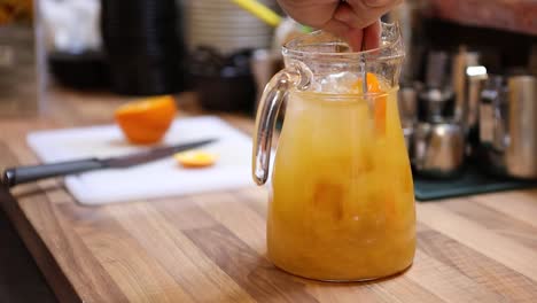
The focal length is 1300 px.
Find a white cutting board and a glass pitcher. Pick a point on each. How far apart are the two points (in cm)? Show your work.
White cutting board: pixel (152, 171), depth ≈ 154.0 cm
Glass pitcher: pixel (337, 162), depth ≈ 119.8 cm
Gap in the image plane ≈ 20.2 cm
Depth gap = 154.0 − 119.8 = 34.2 cm
Distance = √(gap in the image plane² + depth gap²) = √(20.2² + 34.2²) = 39.7 cm
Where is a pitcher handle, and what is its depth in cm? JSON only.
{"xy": [271, 117], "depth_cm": 121.7}
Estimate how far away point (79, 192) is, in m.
1.456
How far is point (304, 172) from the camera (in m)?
1.208
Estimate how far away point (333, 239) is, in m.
1.206
